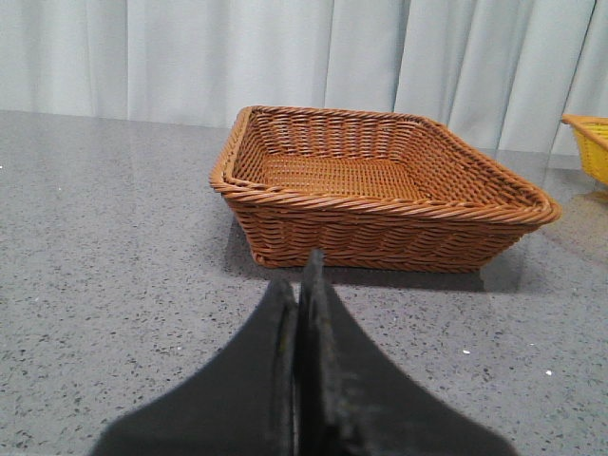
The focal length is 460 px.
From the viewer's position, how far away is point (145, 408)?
5.9cm

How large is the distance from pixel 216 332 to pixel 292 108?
395 mm

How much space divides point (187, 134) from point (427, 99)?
38.9cm

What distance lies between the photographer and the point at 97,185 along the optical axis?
1.550ft

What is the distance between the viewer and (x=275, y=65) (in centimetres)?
74.4

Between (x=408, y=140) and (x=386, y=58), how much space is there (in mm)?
209

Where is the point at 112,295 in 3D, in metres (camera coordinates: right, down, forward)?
(-0.119, 0.055, 0.291)

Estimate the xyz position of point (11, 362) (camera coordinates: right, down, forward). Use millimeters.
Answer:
(-143, 76, 229)

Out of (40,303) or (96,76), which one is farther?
(96,76)

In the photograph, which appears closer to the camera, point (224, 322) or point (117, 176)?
point (224, 322)

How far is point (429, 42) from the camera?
72.7 centimetres

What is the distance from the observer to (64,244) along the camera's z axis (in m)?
0.349

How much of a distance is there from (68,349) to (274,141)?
396 mm

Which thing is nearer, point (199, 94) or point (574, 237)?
point (574, 237)

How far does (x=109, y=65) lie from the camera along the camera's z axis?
0.730 meters

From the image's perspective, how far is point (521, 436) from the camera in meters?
0.212

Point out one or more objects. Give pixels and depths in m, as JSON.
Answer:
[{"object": "brown wicker basket", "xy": [381, 233], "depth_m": 0.313}]

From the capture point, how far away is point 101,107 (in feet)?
2.477
